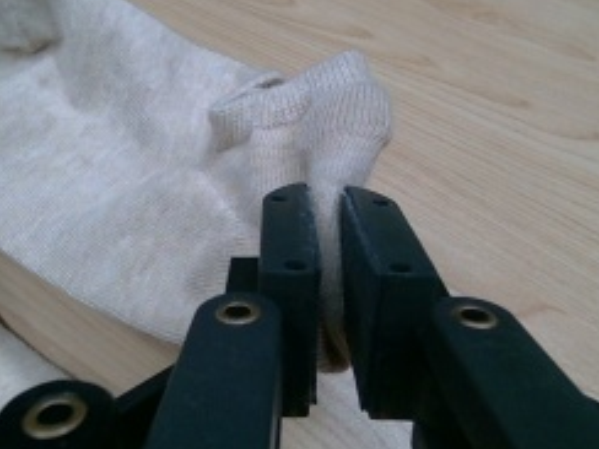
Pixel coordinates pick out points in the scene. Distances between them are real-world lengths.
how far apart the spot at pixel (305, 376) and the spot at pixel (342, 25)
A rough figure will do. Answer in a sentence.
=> The spot at pixel (305, 376) and the spot at pixel (342, 25) sit about 234 mm from each other.
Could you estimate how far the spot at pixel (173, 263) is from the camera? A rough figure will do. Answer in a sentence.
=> The distance between the camera and the spot at pixel (173, 263) comes out to 114 mm.
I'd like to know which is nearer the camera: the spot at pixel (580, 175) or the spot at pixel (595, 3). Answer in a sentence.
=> Of the spot at pixel (580, 175) and the spot at pixel (595, 3), the camera is closer to the spot at pixel (580, 175).
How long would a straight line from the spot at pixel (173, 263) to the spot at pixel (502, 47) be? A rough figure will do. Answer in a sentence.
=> The estimated distance from the spot at pixel (502, 47) to the spot at pixel (173, 263) is 223 mm.
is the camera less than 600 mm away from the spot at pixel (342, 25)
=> Yes
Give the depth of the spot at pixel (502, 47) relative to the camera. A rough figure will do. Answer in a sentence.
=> The distance between the camera and the spot at pixel (502, 47) comes out to 269 mm.
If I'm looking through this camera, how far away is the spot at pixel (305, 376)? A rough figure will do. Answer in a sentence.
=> The spot at pixel (305, 376) lies at roughly 81 mm from the camera.
